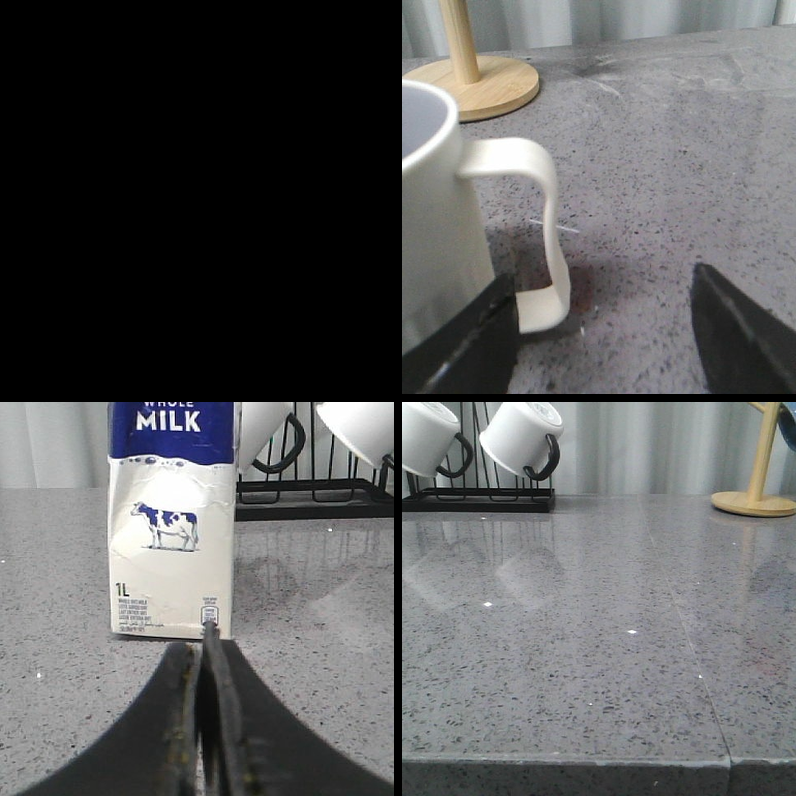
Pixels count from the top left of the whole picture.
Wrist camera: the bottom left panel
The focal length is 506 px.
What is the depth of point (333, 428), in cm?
49.8
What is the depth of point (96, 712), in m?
0.254
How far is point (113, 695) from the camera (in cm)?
26.7
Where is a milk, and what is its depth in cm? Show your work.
Position in the image: (172, 489)
Edge pixels: (109, 486), (234, 486)
Apparent size = 234 - 109 = 125 px
Actual size: about 7.1 cm
Depth = focal length * actual size / apparent size = 506 * 7.1 / 125 = 28.7 cm
